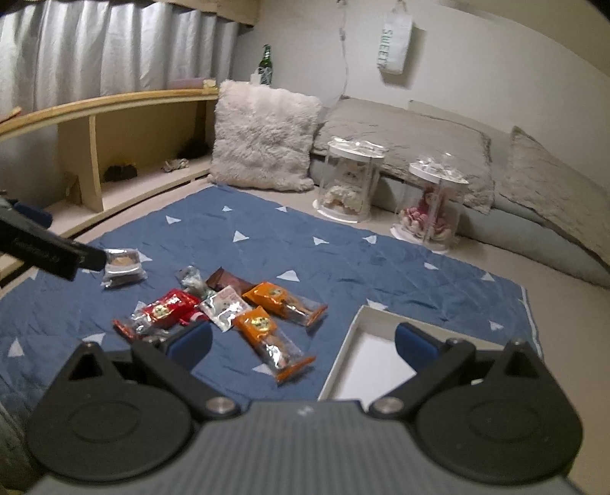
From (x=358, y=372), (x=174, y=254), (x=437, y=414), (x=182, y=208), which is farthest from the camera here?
(x=182, y=208)

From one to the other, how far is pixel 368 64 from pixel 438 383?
4.523 ft

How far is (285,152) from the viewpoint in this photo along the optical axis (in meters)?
0.882

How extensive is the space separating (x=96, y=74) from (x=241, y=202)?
0.724m

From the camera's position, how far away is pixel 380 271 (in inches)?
23.22

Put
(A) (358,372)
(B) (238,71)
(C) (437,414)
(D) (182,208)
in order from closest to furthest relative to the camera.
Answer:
1. (C) (437,414)
2. (A) (358,372)
3. (D) (182,208)
4. (B) (238,71)

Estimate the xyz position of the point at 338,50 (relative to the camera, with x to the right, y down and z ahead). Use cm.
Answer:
(15.5, -98.2, 106.3)

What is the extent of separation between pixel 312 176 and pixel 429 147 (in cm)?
45.2

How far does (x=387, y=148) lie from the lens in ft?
2.994

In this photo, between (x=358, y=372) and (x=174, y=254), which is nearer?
(x=358, y=372)

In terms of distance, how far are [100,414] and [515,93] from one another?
1.481 meters

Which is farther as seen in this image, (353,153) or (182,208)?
(353,153)

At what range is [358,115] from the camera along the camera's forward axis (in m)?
1.011

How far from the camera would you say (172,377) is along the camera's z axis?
6.5cm

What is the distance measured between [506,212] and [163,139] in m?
1.323

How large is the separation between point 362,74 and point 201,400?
4.568ft

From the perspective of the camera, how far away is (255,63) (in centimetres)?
121.0

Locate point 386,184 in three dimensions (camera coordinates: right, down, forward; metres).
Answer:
(0.282, -0.264, 0.942)

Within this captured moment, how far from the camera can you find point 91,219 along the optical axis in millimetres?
541

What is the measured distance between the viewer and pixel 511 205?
2.665 ft

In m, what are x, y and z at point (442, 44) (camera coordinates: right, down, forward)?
(0.601, -0.948, 0.871)

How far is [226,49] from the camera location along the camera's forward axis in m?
1.072

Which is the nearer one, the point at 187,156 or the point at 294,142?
the point at 294,142
